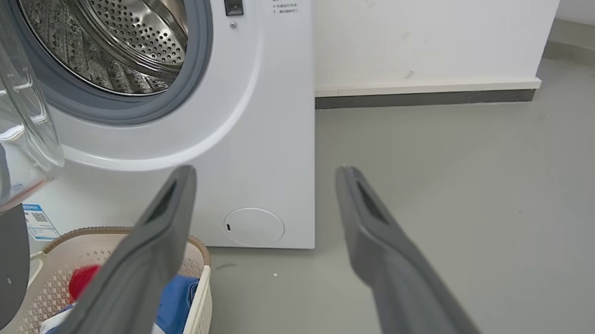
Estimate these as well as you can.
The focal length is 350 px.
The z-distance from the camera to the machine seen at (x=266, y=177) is 58 centimetres.
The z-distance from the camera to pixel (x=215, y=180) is 58 centimetres.
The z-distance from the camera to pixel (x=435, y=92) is 113 centimetres.
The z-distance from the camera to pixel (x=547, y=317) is 61 centimetres.
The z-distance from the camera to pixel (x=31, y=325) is 50 centimetres.
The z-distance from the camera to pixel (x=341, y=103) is 115 centimetres.
